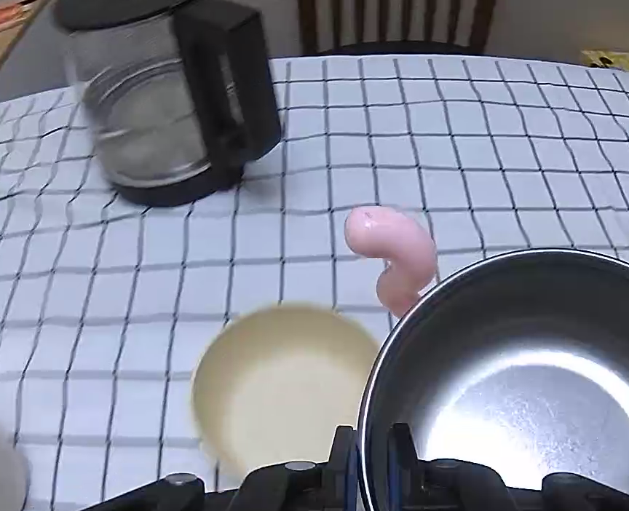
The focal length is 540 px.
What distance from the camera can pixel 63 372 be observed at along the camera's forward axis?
13.97 inches

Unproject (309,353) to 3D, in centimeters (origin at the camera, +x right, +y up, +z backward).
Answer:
(-0.3, -6.1, -34.0)

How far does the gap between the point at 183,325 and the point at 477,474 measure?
0.305 m

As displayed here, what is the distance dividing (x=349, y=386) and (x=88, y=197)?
0.288 metres

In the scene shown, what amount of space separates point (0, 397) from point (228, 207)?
0.767 ft

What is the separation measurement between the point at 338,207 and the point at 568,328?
277 millimetres

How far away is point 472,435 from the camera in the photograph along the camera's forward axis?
167mm

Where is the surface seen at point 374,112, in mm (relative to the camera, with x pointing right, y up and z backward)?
(55, 137, -507)

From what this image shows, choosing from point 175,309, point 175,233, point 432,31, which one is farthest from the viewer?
point 432,31

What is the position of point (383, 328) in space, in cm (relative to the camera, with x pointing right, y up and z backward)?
(4.6, -4.9, -36.6)

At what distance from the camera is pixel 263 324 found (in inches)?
12.56

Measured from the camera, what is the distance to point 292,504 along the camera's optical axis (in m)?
0.091

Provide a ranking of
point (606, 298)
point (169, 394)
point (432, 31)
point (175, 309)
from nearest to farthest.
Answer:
point (606, 298), point (169, 394), point (175, 309), point (432, 31)

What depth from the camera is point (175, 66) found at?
354mm

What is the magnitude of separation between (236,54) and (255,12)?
3.0 cm

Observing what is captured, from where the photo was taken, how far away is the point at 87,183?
0.468 meters

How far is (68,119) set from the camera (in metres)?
0.529

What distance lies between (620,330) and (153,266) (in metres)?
0.335

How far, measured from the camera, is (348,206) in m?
0.433

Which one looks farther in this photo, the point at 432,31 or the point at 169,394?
the point at 432,31

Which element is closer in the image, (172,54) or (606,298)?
(606,298)

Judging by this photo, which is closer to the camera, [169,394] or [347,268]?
[169,394]

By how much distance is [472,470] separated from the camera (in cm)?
9.8
